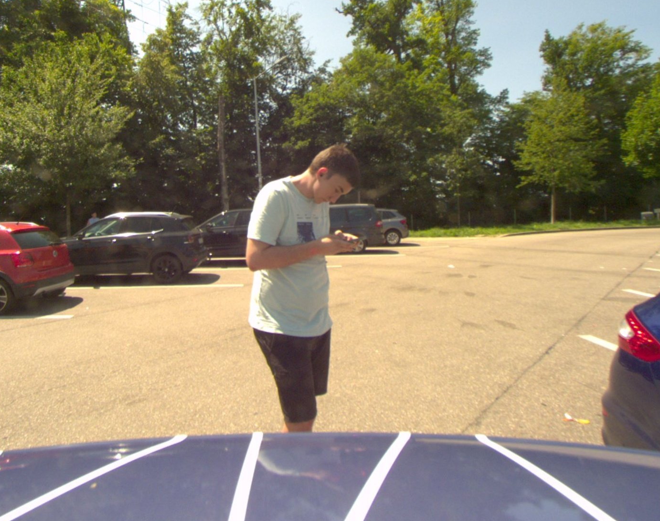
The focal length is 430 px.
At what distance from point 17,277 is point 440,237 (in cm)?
1839

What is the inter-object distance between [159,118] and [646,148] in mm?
28339

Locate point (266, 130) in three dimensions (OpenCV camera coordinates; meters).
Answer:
(-4.10, -8.24, 26.68)

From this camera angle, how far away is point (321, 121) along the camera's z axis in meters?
29.8

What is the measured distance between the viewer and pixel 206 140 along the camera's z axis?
23763 millimetres

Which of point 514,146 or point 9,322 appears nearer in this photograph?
point 9,322

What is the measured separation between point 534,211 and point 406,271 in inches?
1164

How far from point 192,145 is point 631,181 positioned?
40751mm

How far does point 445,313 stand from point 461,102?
1237 inches

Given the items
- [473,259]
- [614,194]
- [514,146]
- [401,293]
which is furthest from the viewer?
[614,194]

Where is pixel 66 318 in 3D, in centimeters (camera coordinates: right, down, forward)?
(-435, 97, 665)

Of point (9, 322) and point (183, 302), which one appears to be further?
point (183, 302)

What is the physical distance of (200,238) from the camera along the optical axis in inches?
396

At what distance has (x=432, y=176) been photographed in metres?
29.9

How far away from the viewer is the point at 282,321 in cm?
202

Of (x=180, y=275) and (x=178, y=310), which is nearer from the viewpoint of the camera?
(x=178, y=310)

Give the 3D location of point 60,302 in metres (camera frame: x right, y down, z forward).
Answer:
(-5.24, 0.84, 7.80)

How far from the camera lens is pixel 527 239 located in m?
21.2

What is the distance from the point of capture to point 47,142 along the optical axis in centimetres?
1596

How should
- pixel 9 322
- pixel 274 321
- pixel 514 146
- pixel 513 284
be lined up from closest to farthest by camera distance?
pixel 274 321
pixel 9 322
pixel 513 284
pixel 514 146

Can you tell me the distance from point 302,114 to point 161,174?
10098mm

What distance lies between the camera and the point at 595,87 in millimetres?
40168

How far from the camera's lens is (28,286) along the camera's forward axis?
626 centimetres
